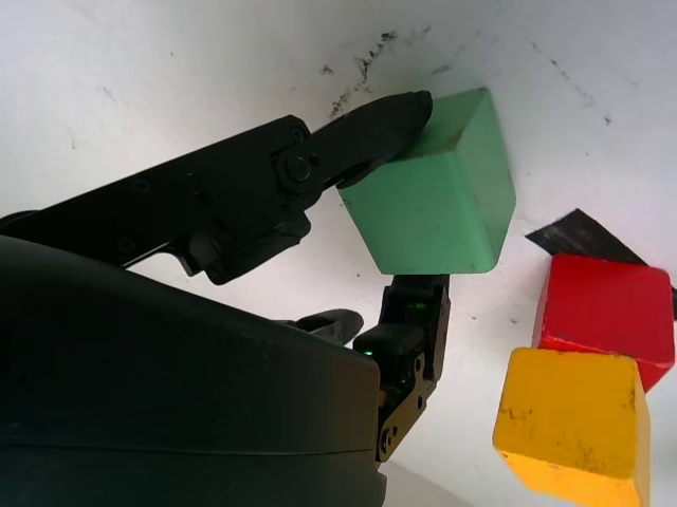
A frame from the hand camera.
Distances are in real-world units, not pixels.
Give an estimate of the distance between the spot at <206, 175> and the spot at <374, 39>. -> Roughly 10.4cm
How far off is the spot at <557, 212> from the spot at <549, 250>? -> Roughly 2.6cm
Looking at this photo, what's the depth of the spot at <549, 250>? -> Roughly 20.1cm
I'm trying to figure out if the spot at <374, 39> or the spot at <557, 212> is closer to the camera. Which? -> The spot at <374, 39>
Say the depth of the spot at <430, 68>. -> Roughly 15.3cm
What is the Euclidean distance between the spot at <515, 439> and the spot at <430, 68>? -> Roughly 14.6cm
What's the camera depth reading for the spot at <427, 449>? -> Roughly 59.0cm
Give me the depth of the spot at <515, 439>. -> Roughly 16.1cm
